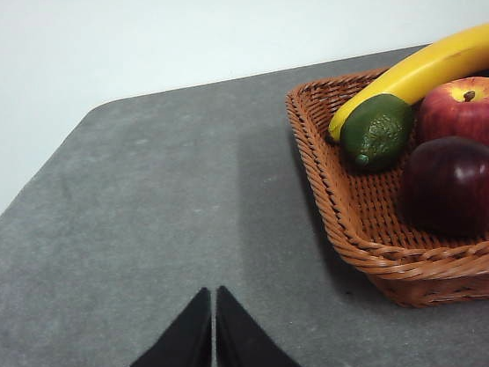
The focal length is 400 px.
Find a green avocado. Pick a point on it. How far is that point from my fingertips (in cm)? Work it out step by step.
Where the fingertips would meet: pixel (217, 298), depth ≈ 12.3 cm
Green avocado: pixel (377, 129), depth ≈ 32.7 cm
Ahead = object depth − fingertip depth = 32.7 − 12.3 = 20.4 cm
Right of the fingertips ≈ 13.2 cm
Down from the fingertips ≈ -8.9 cm
Straight-line distance = √(ahead² + right² + down²) = √(20.4² + 13.2² + (-8.9)²) = 25.9 cm
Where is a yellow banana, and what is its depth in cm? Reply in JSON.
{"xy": [418, 75], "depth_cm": 37.0}
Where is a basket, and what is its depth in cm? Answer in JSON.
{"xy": [367, 229], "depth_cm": 29.8}
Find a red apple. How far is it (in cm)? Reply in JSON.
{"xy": [456, 110], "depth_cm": 29.3}
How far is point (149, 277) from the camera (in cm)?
31.3
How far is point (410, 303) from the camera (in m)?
0.240
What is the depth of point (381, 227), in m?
0.296
